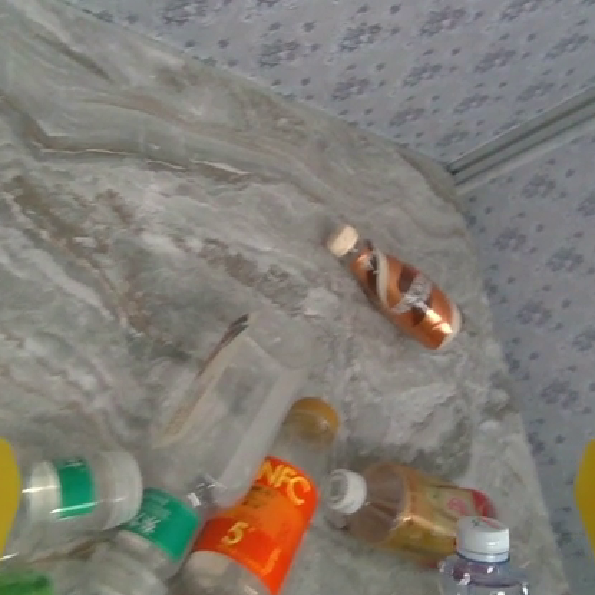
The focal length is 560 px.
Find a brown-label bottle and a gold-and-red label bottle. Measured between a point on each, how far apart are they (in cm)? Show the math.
Brown-label bottle: pixel (396, 287), depth ≈ 56.6 cm
Gold-and-red label bottle: pixel (417, 505), depth ≈ 43.6 cm
Difference across the image ≈ 16.4 cm
Depth difference = 56.6 − 43.6 = 13.0 cm
Straight-line distance = √(difference across the image² + depth difference²) = √(16.4² + 13.0²) = 20.9 cm
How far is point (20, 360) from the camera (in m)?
0.337
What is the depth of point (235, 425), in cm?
40.2
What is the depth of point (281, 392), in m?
0.410
